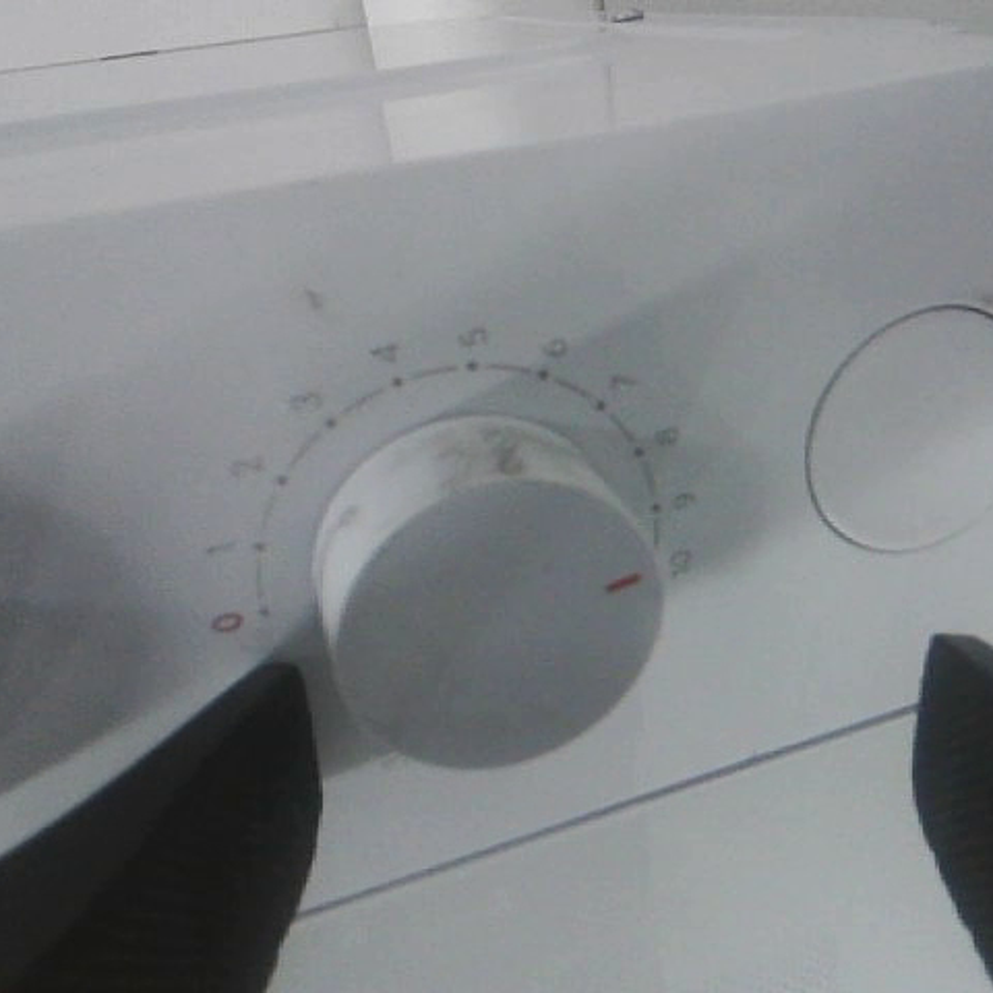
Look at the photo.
[request] Work out how far the gripper fingertips are from the round button at (921, 433). [centimetres]
[reply] 5.7
